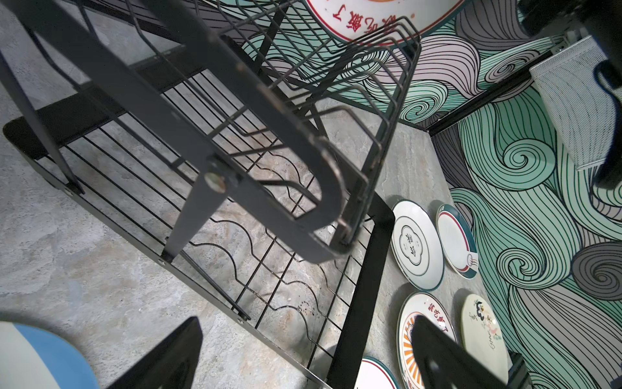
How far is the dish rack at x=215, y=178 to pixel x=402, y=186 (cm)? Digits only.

59.3

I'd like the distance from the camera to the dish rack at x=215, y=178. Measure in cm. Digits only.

7.0

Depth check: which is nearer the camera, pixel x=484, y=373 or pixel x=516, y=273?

pixel x=484, y=373

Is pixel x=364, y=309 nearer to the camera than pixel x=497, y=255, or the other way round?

pixel x=364, y=309

